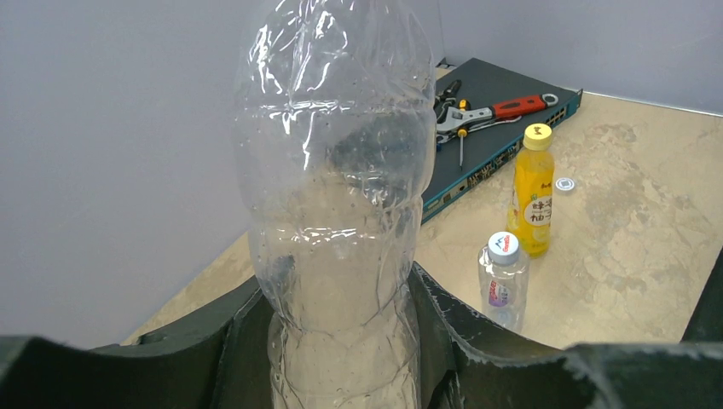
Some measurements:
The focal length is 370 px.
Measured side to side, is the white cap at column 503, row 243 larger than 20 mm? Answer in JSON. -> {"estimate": true}
